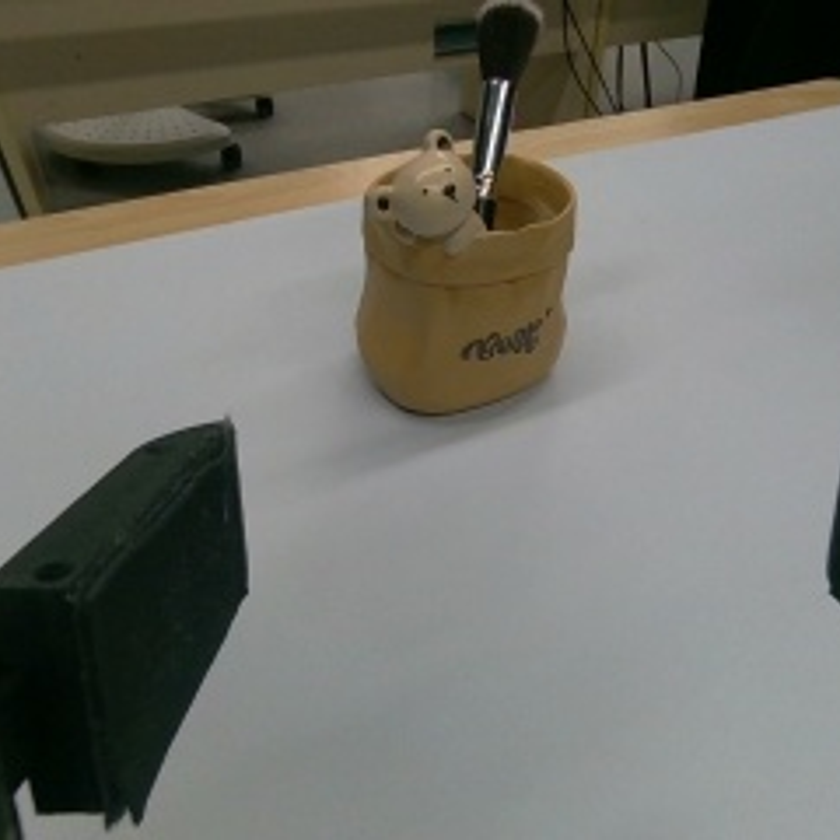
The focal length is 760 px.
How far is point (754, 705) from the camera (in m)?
0.21
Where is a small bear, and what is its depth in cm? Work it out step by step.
Location: (425, 201)
Edge pixels: (403, 169), (470, 236)
Size in pixels = √((470 - 403)² + (236 - 169)²) = 95 px
True size ≈ 3.1 cm
Distance = focal length × true size / size in pixels = 760 × 3.1 / 95 = 24.8 cm
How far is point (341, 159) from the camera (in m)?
1.93
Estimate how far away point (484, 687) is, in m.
0.22
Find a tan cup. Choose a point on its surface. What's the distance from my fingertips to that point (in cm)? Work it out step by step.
Where the fingertips would meet: at (524, 470), depth ≈ 11.4 cm
Tan cup: at (460, 320), depth ≈ 27.3 cm
Ahead = object depth - fingertip depth = 27.3 - 11.4 = 15.9 cm
Right of the fingertips ≈ -0.9 cm
Down from the fingertips ≈ -4.3 cm
Straight-line distance = √(ahead² + right² + down²) = √(15.9² + (-0.9)² + (-4.3)²) = 16.5 cm
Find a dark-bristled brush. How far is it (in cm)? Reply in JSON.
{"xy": [498, 61], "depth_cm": 29.1}
